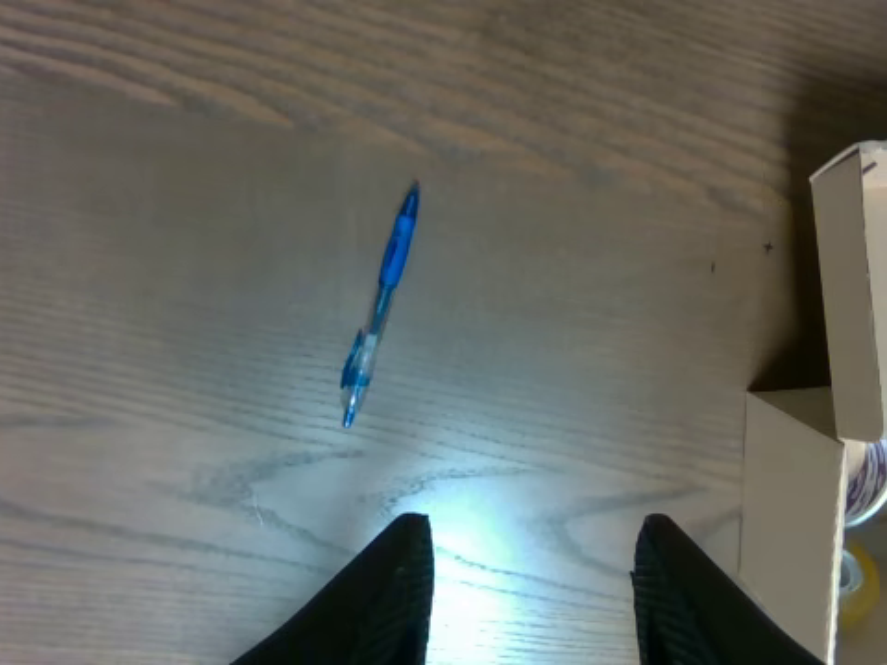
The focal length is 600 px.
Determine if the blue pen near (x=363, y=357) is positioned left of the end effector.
Yes
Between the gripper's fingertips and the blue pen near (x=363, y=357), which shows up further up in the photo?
In the photo, the blue pen near (x=363, y=357) appears further up.
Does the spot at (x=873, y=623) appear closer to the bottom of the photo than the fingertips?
Yes.
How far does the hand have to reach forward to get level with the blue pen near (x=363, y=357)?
It's 23.8 centimetres.
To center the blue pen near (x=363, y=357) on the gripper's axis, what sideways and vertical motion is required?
Go 9.6 centimetres left and 9.5 centimetres down.
